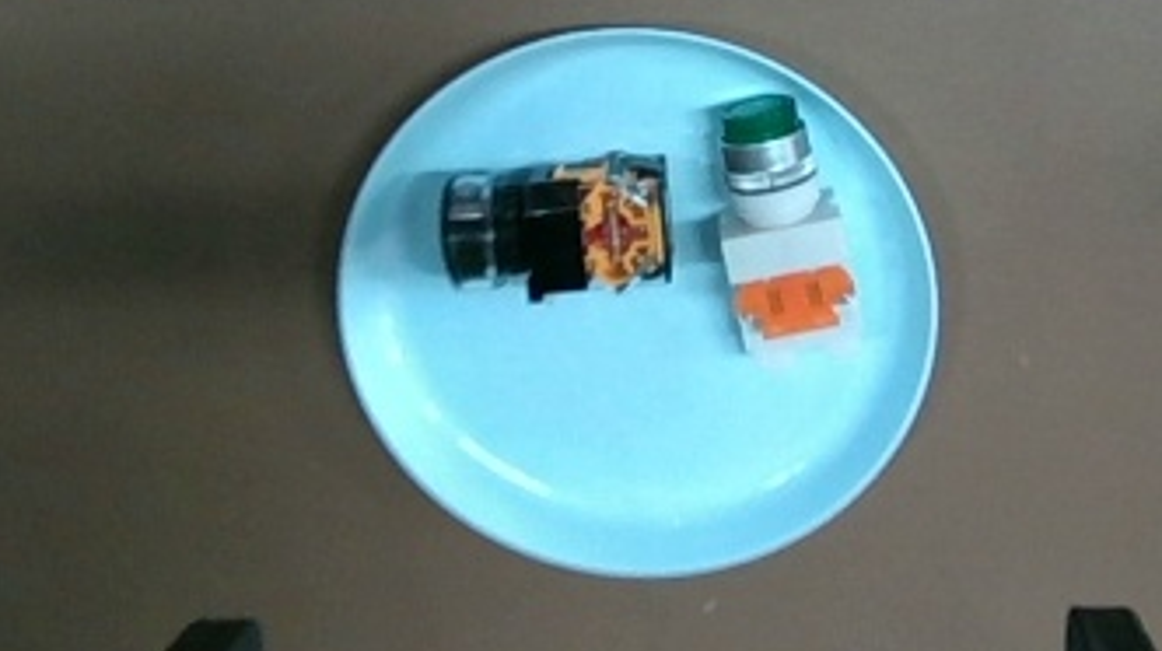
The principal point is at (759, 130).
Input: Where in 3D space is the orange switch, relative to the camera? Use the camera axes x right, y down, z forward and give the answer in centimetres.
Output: (-5.9, 2.9, 39.3)
